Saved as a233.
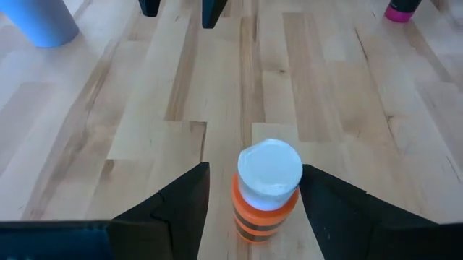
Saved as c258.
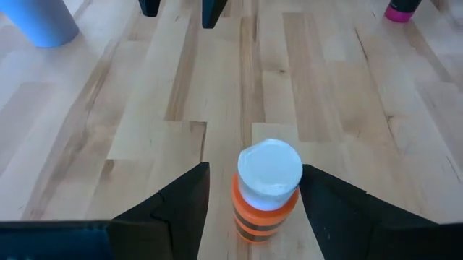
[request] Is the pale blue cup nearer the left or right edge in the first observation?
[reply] left
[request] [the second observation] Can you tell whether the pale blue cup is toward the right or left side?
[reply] left
